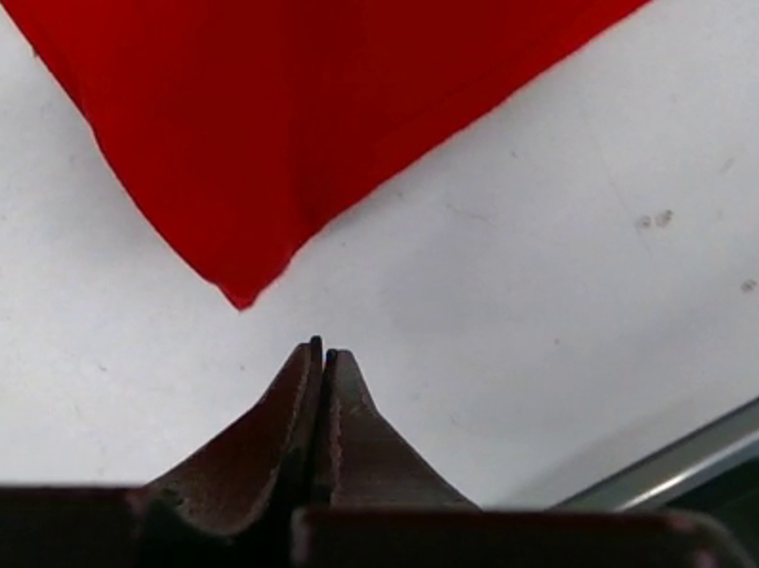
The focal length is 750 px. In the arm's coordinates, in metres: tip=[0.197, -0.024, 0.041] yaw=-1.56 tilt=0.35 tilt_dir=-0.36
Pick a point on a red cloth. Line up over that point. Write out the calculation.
Red cloth: at (273, 2)
Going straight down, the gripper lands at: (314, 267)
Error right in the image ≈ -0.007 m
Error up in the image ≈ 0.062 m
Image right, in the arm's axes = (cos(yaw), sin(yaw)) = (cos(-1.56), sin(-1.56)) = (0.011, -1.000)
Image up, in the arm's axes = (-sin(yaw), cos(yaw)) = (1.000, 0.011)
Move = error right × image right + error up × image up = -0.007 × (0.011, -1.000) + 0.062 × (1.000, 0.011) = (0.062, 0.008) m
New position = tip + move = (0.197, -0.024) + (0.062, 0.008) = (0.259, -0.016) m
Length of the move = √(0.062² + 0.008²) = 0.063 m
Lined up before the move (within 0.02 m)? 0.063 ≥ 0.02, so no
